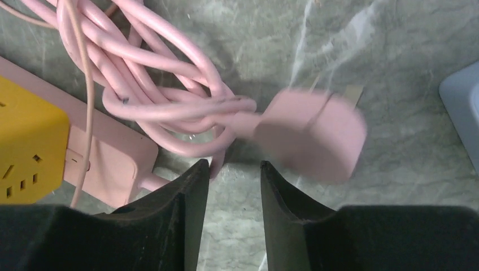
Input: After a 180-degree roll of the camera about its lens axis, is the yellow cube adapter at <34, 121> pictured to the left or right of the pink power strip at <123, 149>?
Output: right
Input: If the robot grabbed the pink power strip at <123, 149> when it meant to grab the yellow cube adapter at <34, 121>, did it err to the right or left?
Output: right
